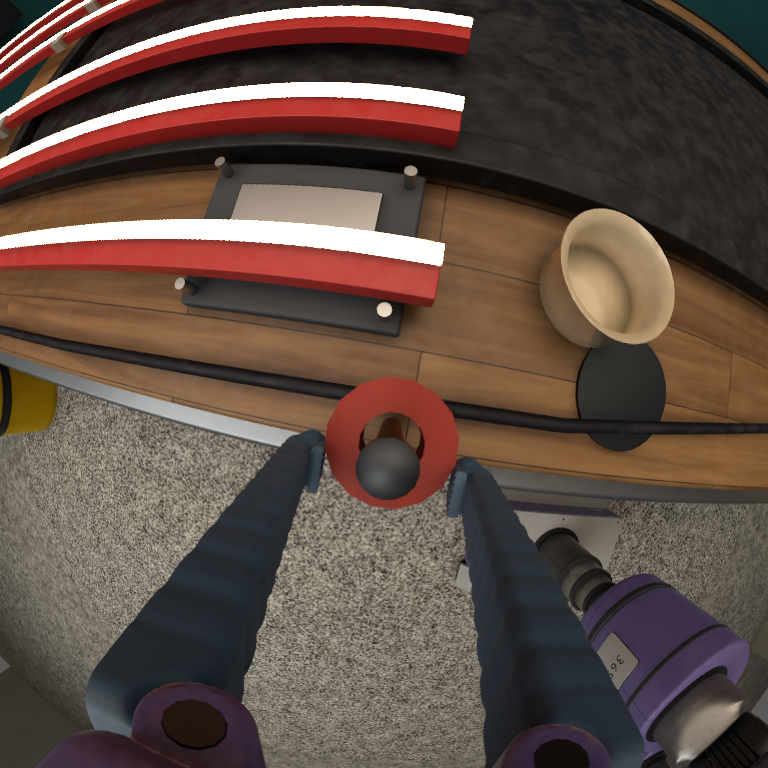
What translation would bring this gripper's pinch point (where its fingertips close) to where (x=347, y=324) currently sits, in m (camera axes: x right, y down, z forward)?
(-0.045, -0.145, 0.121)

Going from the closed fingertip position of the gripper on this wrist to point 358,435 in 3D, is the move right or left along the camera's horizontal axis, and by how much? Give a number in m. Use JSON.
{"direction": "left", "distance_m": 0.023}

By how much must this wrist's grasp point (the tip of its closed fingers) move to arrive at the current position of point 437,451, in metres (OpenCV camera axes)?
(0.041, -0.020, -0.010)

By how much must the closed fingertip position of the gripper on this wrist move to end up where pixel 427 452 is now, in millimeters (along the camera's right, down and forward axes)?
(33, -20, -9)

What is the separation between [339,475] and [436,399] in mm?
101

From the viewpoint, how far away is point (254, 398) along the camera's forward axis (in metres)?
0.447

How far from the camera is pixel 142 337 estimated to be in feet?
1.489

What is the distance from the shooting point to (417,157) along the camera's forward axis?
388mm

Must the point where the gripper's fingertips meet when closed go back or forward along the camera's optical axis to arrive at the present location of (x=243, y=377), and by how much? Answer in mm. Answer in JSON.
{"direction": "forward", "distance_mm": 130}

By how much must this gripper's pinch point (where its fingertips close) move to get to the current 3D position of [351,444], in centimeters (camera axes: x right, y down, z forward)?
(-2.9, -2.6, -0.8)

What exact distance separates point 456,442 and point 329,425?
0.341ft

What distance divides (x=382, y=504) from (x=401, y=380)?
104 mm

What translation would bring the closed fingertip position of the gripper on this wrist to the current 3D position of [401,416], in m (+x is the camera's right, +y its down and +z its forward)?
(0.019, -0.035, 0.148)

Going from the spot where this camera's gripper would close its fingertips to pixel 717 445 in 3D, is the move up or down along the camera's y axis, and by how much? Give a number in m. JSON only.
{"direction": "down", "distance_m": 0.032}

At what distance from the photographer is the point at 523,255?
43.9 cm

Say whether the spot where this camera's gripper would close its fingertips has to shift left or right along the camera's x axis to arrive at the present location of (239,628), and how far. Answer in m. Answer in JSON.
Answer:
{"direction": "left", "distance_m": 0.034}

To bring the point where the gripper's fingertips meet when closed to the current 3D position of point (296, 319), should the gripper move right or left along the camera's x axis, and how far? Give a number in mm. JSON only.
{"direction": "left", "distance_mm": 109}

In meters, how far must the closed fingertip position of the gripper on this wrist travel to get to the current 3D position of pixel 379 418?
0.153

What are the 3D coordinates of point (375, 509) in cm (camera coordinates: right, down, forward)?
(-3.3, 49.0, 134.0)

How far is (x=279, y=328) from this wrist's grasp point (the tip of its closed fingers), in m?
0.253
